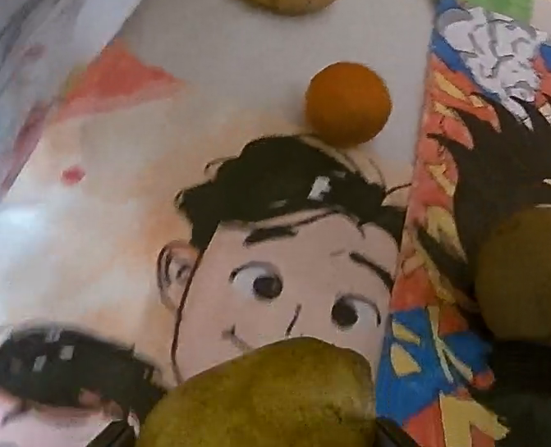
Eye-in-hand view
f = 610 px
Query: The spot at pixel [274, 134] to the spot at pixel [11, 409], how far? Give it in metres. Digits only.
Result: 0.137
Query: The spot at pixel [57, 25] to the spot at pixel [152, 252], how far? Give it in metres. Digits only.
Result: 0.090
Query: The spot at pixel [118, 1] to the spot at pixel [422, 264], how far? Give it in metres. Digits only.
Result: 0.138
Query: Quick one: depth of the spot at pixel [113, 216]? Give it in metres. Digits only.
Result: 0.197
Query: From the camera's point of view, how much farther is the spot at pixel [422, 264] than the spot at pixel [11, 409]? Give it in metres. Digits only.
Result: 0.061
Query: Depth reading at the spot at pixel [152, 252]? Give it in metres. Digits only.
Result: 0.195
